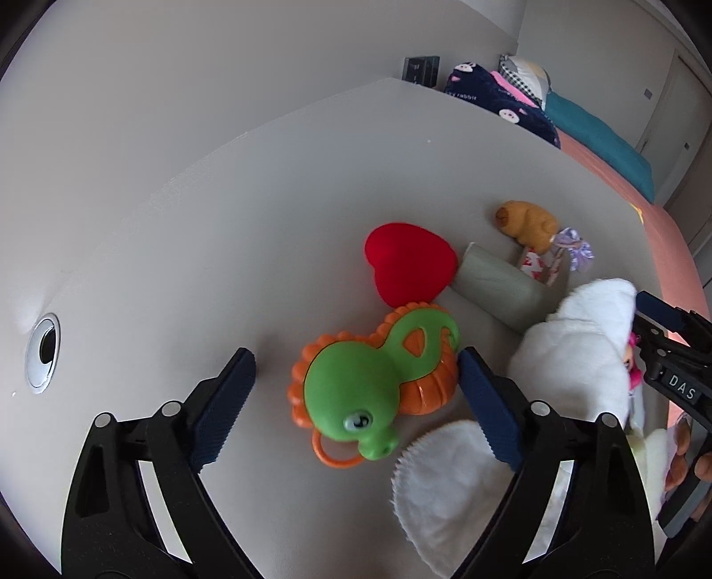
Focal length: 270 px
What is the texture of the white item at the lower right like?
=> Soft and fluffy
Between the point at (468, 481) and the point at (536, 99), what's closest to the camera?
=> the point at (468, 481)
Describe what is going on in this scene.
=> A gripper with two dark jaws is positioned around a green and orange seahorse toy. Nearby are a red heart-shaped item, a small brown animal figure, a grey-green cylinder and a fluffy white item. Part of a hand is visible at the right edge, and there are colorful fabric items in the background.
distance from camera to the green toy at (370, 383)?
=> 3.5 inches
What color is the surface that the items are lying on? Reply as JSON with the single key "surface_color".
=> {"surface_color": "grey"}
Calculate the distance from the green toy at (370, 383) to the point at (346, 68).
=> 15.1 inches
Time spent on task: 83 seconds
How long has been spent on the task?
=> 83 seconds
